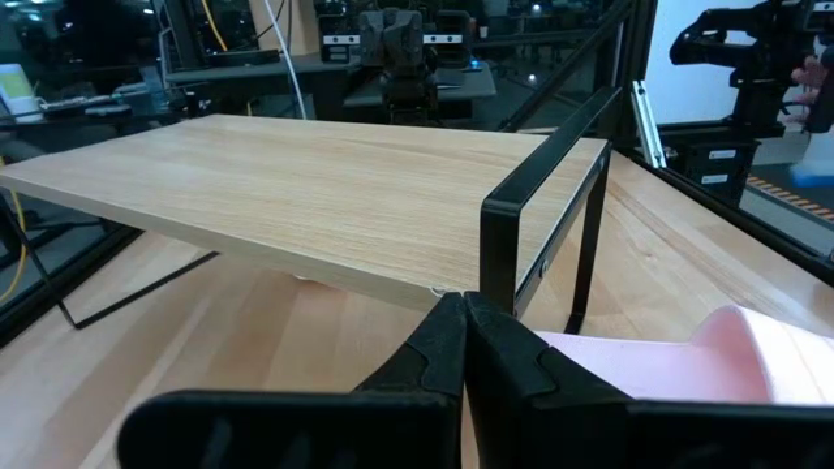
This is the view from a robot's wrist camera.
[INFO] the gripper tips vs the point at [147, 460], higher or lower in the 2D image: Higher.
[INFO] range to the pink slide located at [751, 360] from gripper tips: 200 millimeters.
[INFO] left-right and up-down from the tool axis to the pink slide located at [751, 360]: Right by 162 millimeters, down by 78 millimeters.
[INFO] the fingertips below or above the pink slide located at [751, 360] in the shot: Above.
